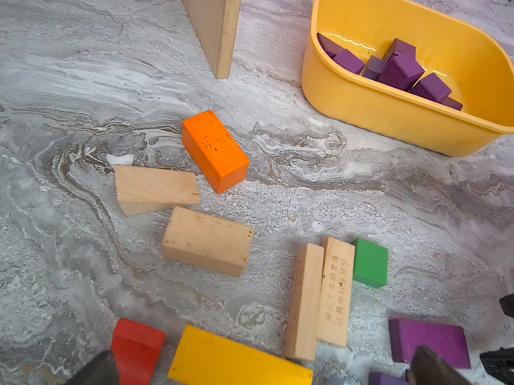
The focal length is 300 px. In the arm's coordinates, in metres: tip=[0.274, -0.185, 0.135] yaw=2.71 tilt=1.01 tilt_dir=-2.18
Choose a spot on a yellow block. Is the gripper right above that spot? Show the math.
Yellow block: at (238, 373)
Going straight down, the gripper lands at: (220, 368)
Error right in the image ≈ 0.012 m
Error up in the image ≈ -0.002 m
Image right, in the arm's axes = (cos(yaw), sin(yaw)) = (cos(2.71), sin(2.71)) = (-0.908, 0.418)
Image up, in the arm's axes = (-sin(yaw), cos(yaw)) = (-0.418, -0.908)
Move = error right × image right + error up × image up = 0.012 × (-0.908, 0.418) + (-0.002) × (-0.418, -0.908) = (-0.010, 0.007) m
New position = tip + move = (0.274, -0.185) + (-0.010, 0.007) = (0.264, -0.178) m
Distance to move = √((-0.010)² + 0.007²) = 0.012 m
Lined up (within 0.02 m)? 0.012 < 0.02, so yes
